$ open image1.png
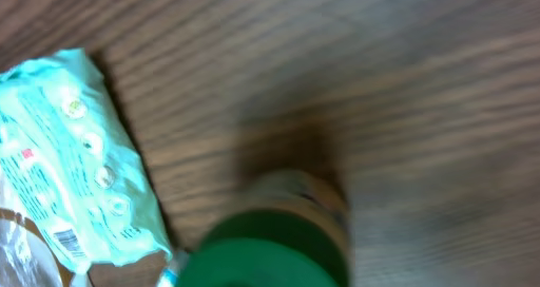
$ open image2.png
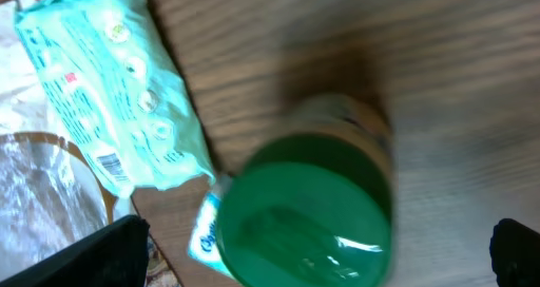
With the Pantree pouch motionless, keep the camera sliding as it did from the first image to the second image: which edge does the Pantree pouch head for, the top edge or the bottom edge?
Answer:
the top edge
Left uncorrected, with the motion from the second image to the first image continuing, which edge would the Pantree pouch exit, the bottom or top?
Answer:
bottom
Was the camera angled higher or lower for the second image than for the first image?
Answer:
lower
